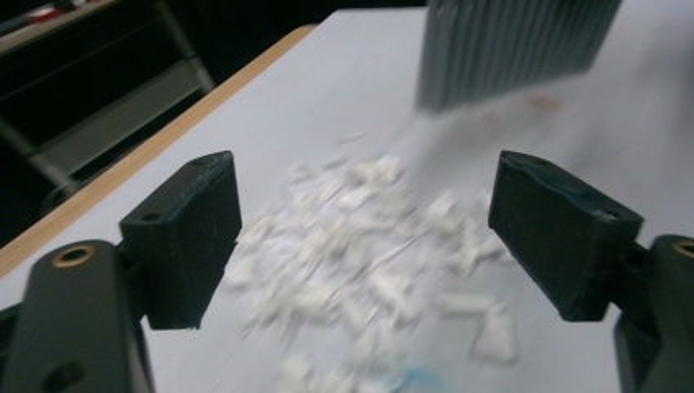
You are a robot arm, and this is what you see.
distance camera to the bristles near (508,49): 9.3 inches
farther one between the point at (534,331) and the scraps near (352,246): the scraps near (352,246)
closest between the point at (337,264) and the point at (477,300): the point at (477,300)
